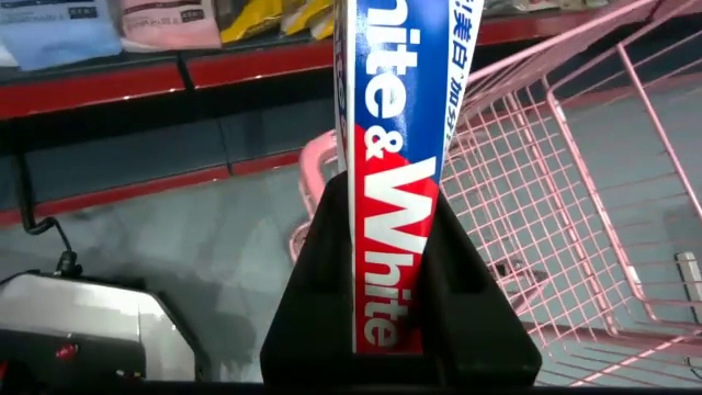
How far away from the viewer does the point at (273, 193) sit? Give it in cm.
The camera is 99.6 cm from the point at (273, 193).
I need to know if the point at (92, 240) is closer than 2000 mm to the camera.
yes
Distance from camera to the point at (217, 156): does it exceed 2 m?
no
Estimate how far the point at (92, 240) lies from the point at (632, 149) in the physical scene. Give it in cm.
It's about 179.8 cm.
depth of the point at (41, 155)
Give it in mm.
818 mm, roughly.
